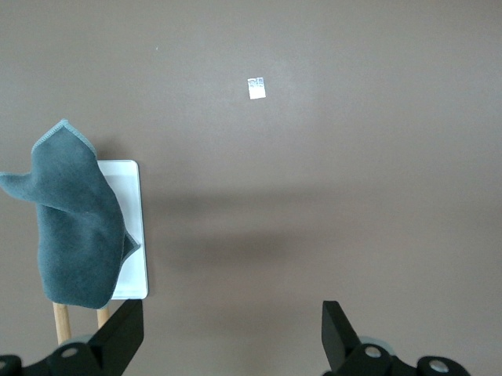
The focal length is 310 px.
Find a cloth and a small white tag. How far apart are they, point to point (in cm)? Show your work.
Cloth: pixel (74, 235), depth ≈ 34.8 cm
Small white tag: pixel (256, 88), depth ≈ 47.0 cm
Gap across the image ≈ 29.8 cm
Depth gap = 47.0 − 34.8 = 12.2 cm
Distance = √(gap across the image² + depth gap²) = √(29.8² + 12.2²) = 32.2 cm
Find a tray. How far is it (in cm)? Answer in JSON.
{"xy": [132, 227], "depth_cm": 50.1}
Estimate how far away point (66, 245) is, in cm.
34.6
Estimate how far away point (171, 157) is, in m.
0.486
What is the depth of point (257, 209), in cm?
50.4
